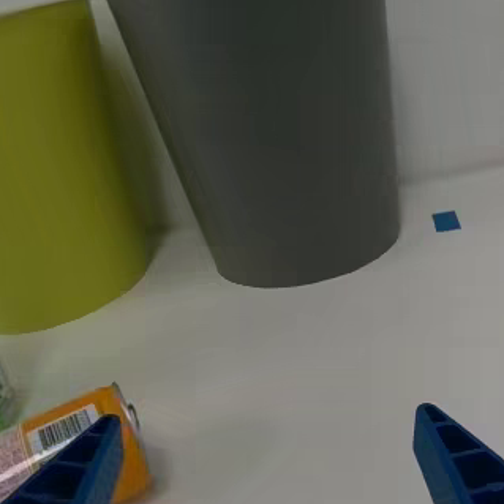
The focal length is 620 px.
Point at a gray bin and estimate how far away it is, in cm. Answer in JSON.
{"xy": [272, 94], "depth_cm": 38.8}
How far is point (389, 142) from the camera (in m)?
0.456
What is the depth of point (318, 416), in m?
0.318
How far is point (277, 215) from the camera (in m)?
0.431
